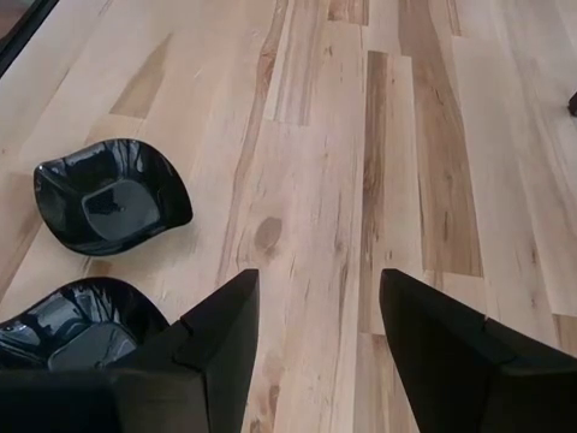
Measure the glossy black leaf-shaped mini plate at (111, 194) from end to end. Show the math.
Real size ≈ 8.6 cm
Endpoints: (45, 220), (176, 173)
Size in pixels = √((176 - 45)² + (220 - 173)²) = 139 px
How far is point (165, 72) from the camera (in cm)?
35.0
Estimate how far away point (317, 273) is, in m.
0.264
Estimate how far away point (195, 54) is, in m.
0.366
